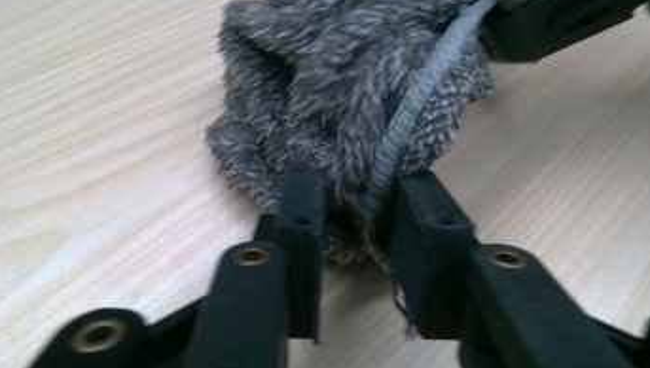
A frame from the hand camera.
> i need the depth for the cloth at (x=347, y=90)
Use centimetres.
9.5
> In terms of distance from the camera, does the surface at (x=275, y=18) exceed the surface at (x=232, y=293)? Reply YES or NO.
YES
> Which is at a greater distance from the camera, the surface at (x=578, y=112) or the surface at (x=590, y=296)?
surface at (x=578, y=112)
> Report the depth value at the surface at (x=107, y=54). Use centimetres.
18.3
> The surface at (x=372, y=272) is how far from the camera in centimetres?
12.9
